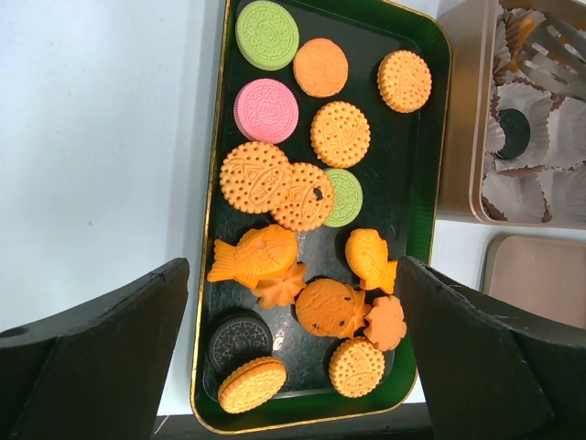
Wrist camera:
the cookies at <275, 183> → the black tray at <203, 275> length (cm): 7.4
the spot at <31, 404> depth (from camera) (cm): 6.3
depth to the spot at <287, 345> (cm): 27.1
the cookies at <275, 183> depth from viewpoint (cm): 23.6
line length the spot at <31, 404> to the spot at <398, 302> (cm): 26.7
distance from the spot at <269, 38> to the spot at <287, 345> (cm): 22.0
